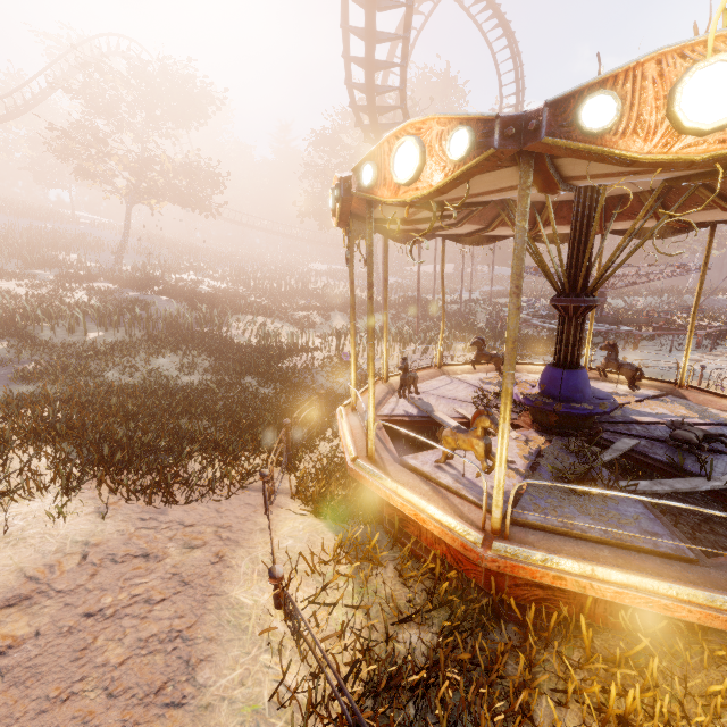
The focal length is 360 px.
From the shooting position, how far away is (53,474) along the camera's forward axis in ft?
16.4

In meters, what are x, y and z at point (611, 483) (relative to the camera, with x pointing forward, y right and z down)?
(4.52, 3.09, 1.49)

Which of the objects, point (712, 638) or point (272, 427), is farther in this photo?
point (272, 427)

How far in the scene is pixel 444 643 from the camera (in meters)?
3.42

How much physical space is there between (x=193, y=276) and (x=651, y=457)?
3669cm

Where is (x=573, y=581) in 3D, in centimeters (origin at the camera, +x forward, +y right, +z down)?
(309, 178, 185)

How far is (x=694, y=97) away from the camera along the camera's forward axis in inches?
83.7

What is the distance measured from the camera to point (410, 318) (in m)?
28.2

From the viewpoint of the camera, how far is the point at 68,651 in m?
3.00

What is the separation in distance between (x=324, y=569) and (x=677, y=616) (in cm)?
340

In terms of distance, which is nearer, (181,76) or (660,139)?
(660,139)

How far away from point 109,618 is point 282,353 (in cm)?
1072

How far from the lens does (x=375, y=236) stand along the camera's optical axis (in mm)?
40188

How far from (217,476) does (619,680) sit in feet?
19.6

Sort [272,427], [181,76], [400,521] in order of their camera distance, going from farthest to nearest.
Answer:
[181,76] → [272,427] → [400,521]

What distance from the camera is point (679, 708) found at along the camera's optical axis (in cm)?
287

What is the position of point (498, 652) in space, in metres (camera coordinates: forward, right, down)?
(3.33, 1.23, 2.65)

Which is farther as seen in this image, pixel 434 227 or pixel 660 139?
pixel 434 227

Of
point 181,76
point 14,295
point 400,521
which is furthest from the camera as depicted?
point 181,76

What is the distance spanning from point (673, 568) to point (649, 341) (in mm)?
22019

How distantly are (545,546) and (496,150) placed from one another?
136 inches

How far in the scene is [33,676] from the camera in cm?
279

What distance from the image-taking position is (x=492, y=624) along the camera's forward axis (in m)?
3.70
